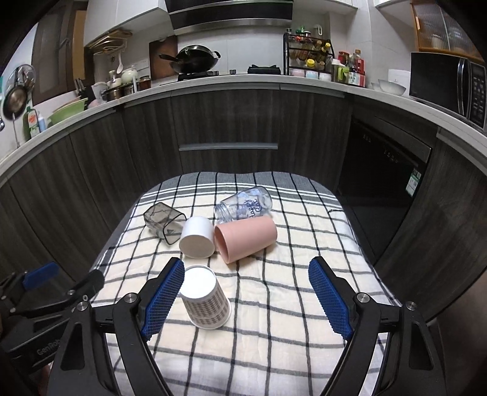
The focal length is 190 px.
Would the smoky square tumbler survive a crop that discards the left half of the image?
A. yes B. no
B.

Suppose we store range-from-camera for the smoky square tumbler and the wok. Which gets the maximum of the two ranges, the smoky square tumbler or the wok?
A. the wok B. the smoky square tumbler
A.

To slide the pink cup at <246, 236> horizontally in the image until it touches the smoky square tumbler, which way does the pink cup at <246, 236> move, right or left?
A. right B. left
B.

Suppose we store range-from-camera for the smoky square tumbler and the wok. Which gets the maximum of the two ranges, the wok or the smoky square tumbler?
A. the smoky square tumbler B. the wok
B.

